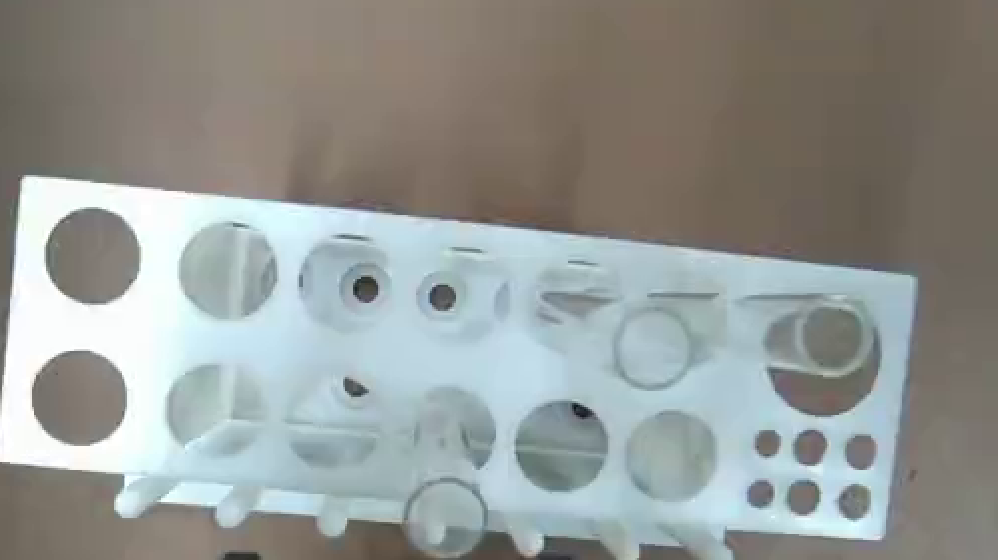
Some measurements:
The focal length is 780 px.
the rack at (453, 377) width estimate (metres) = 0.082
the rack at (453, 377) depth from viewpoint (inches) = 7.4
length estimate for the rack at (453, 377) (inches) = 8.8
